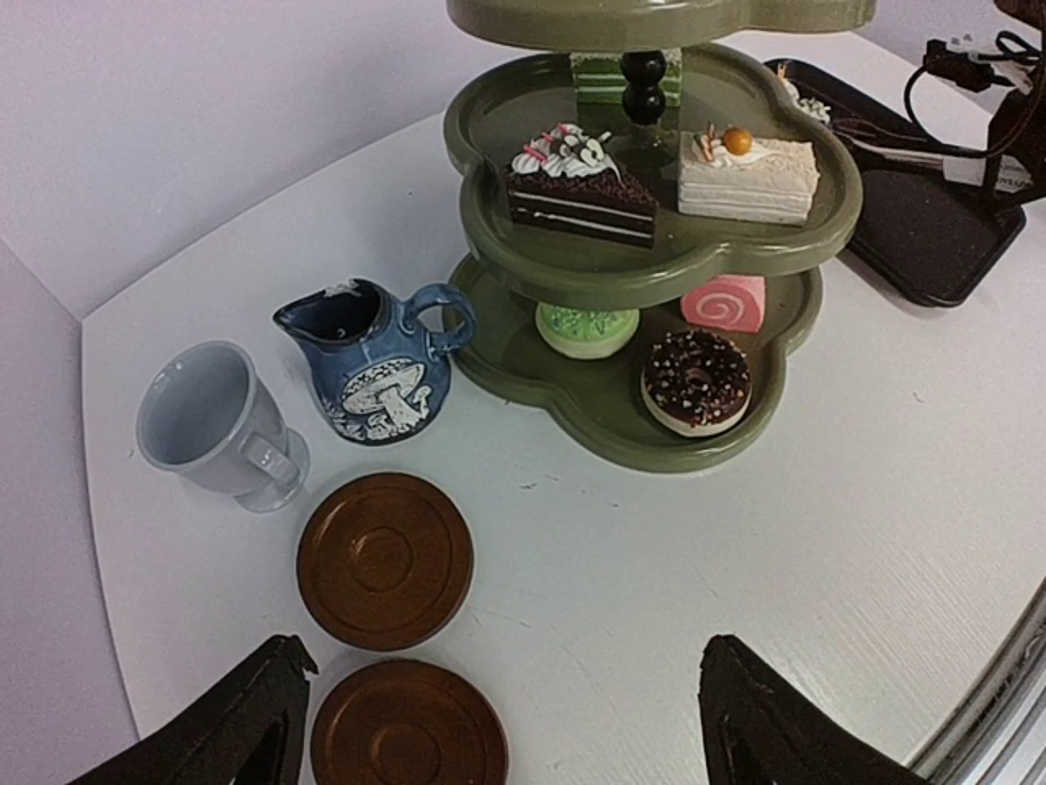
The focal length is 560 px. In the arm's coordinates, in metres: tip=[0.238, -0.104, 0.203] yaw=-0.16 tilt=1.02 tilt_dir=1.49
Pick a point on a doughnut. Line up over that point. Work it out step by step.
Doughnut: at (695, 372)
Going straight down, the gripper lands at: (557, 693)
Gap right in the image ≈ 0.090 m
Gap up in the image ≈ 0.175 m
Image right, in the arm's axes = (cos(yaw), sin(yaw)) = (cos(-0.16), sin(-0.16)) = (0.987, -0.159)
Image up, in the arm's axes = (-sin(yaw), cos(yaw)) = (0.159, 0.987)
Move = gap right × image right + gap up × image up = 0.090 × (0.987, -0.159) + 0.175 × (0.159, 0.987) = (0.117, 0.158) m
Target = tip + move = (0.238, -0.104) + (0.117, 0.158) = (0.355, 0.054) m
Distance to move = √(0.117² + 0.158²) = 0.197 m
Lined up to begin with (within 0.02 m)? 0.197 ≥ 0.02, so no
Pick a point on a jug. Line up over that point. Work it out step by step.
Jug: at (379, 363)
Going straight down, the gripper lands at: (557, 693)
Gap right in the image ≈ -0.094 m
Gap up in the image ≈ 0.176 m
Image right, in the arm's axes = (cos(yaw), sin(yaw)) = (cos(-0.16), sin(-0.16)) = (0.987, -0.159)
Image up, in the arm's axes = (-sin(yaw), cos(yaw)) = (0.159, 0.987)
Move = gap right × image right + gap up × image up = -0.094 × (0.987, -0.159) + 0.176 × (0.159, 0.987) = (-0.065, 0.189) m
Target = tip + move = (0.238, -0.104) + (-0.065, 0.189) = (0.173, 0.085) m
Distance to move = √((-0.065)² + 0.189²) = 0.200 m
Lined up to begin with (within 0.02 m)? 0.200 ≥ 0.02, so no
